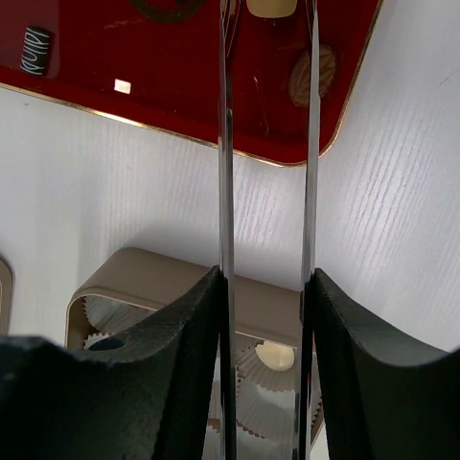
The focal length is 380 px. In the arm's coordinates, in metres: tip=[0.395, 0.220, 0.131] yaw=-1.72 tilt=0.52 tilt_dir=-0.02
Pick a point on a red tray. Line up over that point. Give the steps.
Red tray: at (104, 43)
Where the gripper would land: (281, 197)
Gap right in the picture ≈ -0.107 m
Gap up in the picture ≈ 0.094 m
Picture right, in the arm's axes = (cos(yaw), sin(yaw)) = (cos(-1.72), sin(-1.72)) = (-0.149, -0.989)
Picture up, in the arm's axes = (-sin(yaw), cos(yaw)) = (0.989, -0.149)
Move = gap right × picture right + gap up × picture up = -0.107 × (-0.149, -0.989) + 0.094 × (0.989, -0.149) = (0.109, 0.092) m
Goal = tip + move = (0.395, 0.220) + (0.109, 0.092) = (0.504, 0.312) m
Length of the move = √(0.109² + 0.092²) = 0.143 m
Lined up to begin with (within 0.02 m)? 0.143 ≥ 0.02, so no
